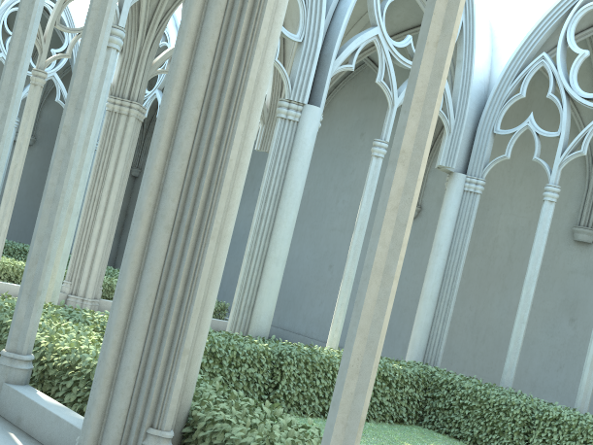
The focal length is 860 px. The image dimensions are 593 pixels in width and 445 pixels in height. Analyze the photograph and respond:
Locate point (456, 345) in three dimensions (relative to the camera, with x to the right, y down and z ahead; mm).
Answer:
(3527, 2703, 18778)

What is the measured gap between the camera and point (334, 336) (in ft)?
41.7

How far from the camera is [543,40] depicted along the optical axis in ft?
45.6

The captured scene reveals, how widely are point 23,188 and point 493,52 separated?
56.5ft

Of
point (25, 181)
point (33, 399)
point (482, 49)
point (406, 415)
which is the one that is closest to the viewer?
point (33, 399)

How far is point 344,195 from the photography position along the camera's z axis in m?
22.3

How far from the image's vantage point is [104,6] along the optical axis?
6.46m

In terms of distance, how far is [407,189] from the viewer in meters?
3.91

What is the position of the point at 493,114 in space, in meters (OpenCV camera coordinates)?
(3.23, -1.77, 14.15)

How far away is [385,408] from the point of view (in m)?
12.1

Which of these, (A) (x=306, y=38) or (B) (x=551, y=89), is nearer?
(A) (x=306, y=38)

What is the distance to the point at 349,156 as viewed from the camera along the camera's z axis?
73.8 ft

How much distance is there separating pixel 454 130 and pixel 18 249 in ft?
42.2

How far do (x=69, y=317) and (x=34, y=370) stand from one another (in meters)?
1.88

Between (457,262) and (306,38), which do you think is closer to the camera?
(306,38)

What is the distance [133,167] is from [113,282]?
553 inches

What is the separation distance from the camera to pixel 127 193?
29830 millimetres

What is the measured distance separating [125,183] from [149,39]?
2.52 meters

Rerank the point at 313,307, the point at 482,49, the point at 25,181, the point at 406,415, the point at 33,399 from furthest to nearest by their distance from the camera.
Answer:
the point at 25,181, the point at 313,307, the point at 482,49, the point at 406,415, the point at 33,399

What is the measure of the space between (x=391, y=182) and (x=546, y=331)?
14.3m

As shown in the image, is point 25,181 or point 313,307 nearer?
point 313,307

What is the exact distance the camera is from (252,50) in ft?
16.4

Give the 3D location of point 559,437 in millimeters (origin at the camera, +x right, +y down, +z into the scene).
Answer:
(3455, 2822, 11115)
